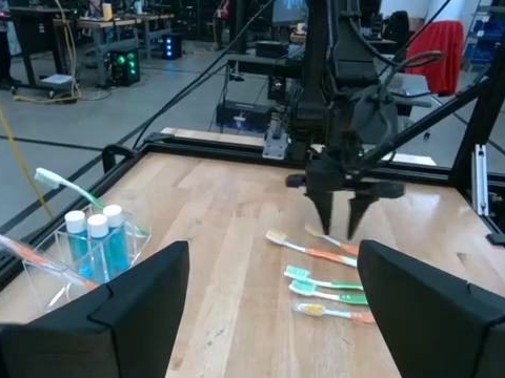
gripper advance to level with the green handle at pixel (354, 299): 27.1 cm.
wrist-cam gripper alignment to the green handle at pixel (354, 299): Right 13.6 cm, down 22.6 cm.
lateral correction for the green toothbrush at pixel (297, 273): Right 6.8 cm.
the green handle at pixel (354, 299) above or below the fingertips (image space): Below.
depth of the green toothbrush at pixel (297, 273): 47.9 cm.
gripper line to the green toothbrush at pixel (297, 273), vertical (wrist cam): Down 21.6 cm.
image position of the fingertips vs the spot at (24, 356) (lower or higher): Higher.
